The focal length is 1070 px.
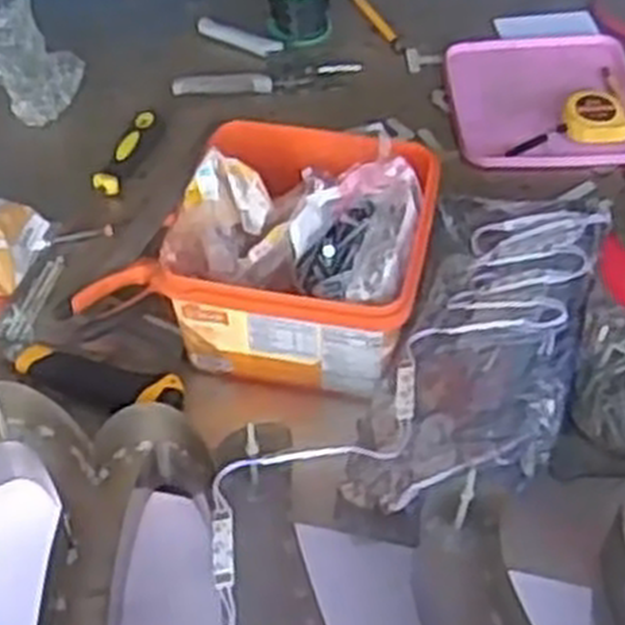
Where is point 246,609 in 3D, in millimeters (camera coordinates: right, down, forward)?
(-45, 199, 726)

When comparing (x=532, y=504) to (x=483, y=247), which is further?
(x=483, y=247)

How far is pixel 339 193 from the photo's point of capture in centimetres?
81.4

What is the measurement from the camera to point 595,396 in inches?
31.45

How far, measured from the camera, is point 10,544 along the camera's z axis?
2.615 feet

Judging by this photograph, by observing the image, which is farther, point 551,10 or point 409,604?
point 551,10

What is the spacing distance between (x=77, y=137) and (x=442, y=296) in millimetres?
405

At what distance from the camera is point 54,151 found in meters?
1.019

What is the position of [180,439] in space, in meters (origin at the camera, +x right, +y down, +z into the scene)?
(-0.098, 0.093, 0.789)

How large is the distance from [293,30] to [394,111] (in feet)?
0.515

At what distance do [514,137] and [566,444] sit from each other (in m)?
0.356

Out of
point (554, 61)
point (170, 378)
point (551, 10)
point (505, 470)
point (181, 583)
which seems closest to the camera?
point (505, 470)

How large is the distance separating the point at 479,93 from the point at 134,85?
355mm

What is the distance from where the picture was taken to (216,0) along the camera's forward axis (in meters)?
1.192

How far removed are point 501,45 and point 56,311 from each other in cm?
55.5

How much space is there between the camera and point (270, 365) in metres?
0.839

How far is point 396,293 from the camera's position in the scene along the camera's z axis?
2.533 feet

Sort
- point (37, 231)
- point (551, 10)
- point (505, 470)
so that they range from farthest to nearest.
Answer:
point (551, 10), point (37, 231), point (505, 470)

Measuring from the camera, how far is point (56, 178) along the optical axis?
991mm

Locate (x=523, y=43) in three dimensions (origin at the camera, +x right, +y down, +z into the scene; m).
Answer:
(0.222, -0.283, 1.120)

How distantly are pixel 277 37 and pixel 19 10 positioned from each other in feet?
0.937

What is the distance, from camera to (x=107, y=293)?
90.3 centimetres
